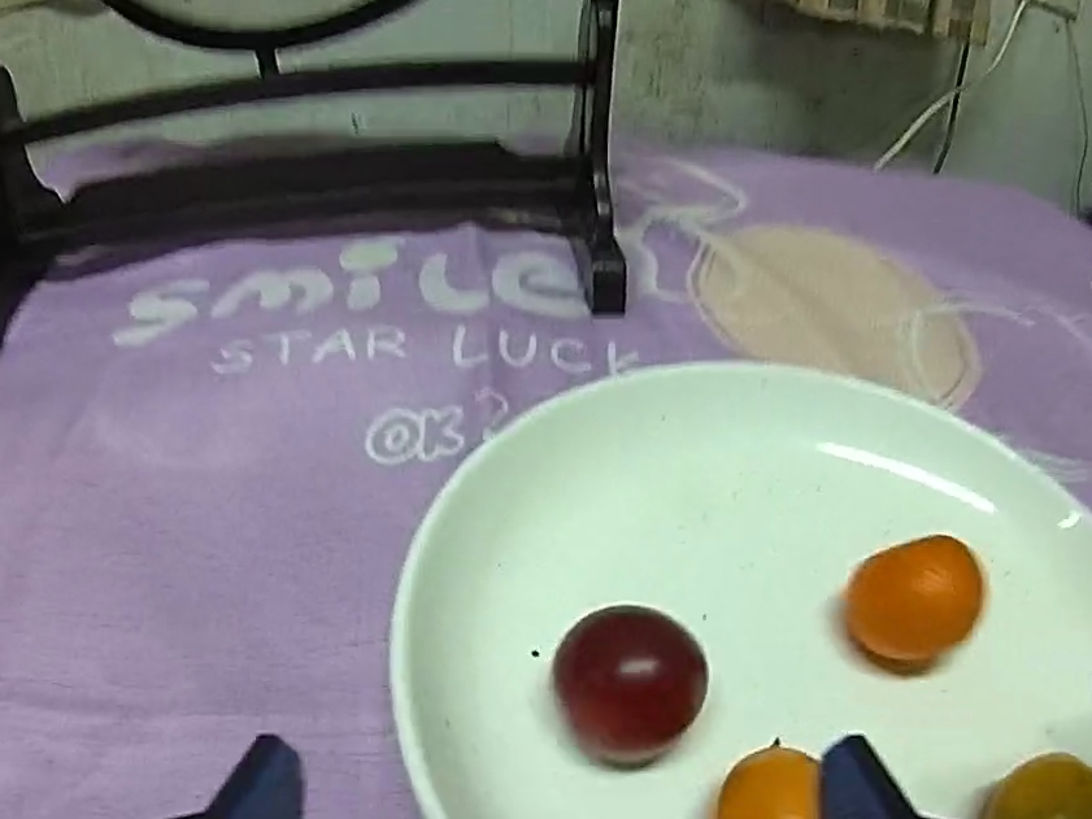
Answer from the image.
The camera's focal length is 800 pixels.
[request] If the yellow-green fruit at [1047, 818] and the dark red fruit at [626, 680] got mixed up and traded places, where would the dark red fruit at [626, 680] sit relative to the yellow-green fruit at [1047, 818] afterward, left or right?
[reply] right
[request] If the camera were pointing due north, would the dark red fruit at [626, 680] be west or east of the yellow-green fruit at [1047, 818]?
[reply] west
